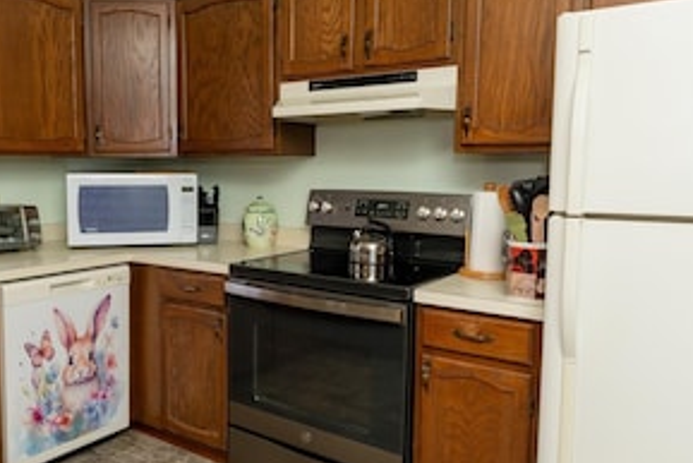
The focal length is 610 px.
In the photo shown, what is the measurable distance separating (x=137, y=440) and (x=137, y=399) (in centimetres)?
19

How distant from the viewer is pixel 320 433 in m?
2.21

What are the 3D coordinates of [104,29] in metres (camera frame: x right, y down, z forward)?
(-1.19, -0.98, 2.81)

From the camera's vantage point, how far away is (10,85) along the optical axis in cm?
247

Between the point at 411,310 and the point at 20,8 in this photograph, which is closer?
the point at 411,310

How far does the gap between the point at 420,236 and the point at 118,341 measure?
1399 mm

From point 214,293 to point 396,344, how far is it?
84cm

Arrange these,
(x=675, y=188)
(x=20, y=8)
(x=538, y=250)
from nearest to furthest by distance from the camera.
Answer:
(x=675, y=188) → (x=538, y=250) → (x=20, y=8)

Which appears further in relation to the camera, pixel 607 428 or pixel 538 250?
pixel 538 250

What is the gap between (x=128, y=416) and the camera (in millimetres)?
2723

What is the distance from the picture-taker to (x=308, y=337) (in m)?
2.21

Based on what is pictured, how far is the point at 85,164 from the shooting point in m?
3.14

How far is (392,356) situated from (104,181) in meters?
1.54

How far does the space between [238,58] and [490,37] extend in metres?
1.12

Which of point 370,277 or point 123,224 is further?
point 123,224

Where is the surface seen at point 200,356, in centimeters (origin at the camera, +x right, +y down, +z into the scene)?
(-65, 53, 256)

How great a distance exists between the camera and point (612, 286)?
1.59m

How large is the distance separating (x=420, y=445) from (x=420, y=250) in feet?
2.73

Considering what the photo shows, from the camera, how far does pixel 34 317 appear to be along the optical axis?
7.34ft

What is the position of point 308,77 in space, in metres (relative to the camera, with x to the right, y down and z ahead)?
(-0.18, -0.64, 2.56)

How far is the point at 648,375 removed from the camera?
1.57 meters

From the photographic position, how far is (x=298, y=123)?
2778mm

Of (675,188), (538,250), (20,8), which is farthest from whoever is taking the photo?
(20,8)
